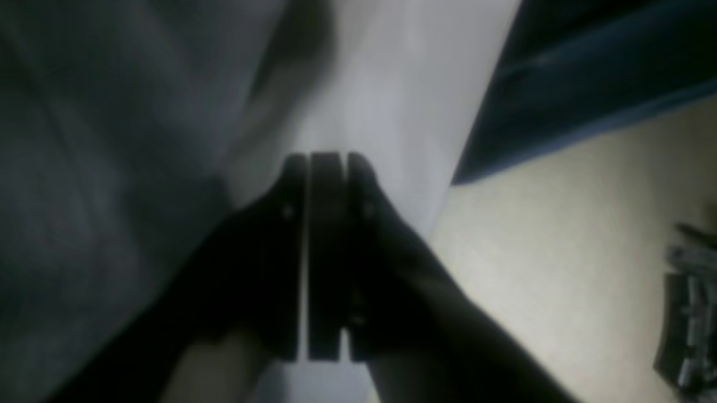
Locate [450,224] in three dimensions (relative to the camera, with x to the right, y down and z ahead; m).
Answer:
(0.227, 0.057, 1.220)

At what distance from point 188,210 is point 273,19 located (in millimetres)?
77

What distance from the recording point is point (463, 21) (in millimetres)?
233

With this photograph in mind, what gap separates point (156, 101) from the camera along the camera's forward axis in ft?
0.48

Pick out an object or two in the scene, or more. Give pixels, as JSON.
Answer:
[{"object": "floor", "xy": [574, 282]}]

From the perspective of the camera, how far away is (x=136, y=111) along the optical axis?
0.467 ft

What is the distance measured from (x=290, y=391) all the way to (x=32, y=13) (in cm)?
13.5

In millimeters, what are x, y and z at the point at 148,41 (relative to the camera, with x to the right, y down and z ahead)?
(-66, -50, 148)

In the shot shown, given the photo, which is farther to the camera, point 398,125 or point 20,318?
point 398,125

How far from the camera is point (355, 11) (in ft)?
0.65

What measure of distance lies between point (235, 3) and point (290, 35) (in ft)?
0.07

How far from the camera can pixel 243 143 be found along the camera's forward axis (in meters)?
0.16

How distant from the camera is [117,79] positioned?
14.1cm

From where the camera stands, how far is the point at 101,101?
13.7 cm

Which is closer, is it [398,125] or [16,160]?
[16,160]

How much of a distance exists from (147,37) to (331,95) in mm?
67

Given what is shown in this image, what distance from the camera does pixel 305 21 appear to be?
7.22 inches

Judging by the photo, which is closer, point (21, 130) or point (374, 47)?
point (21, 130)
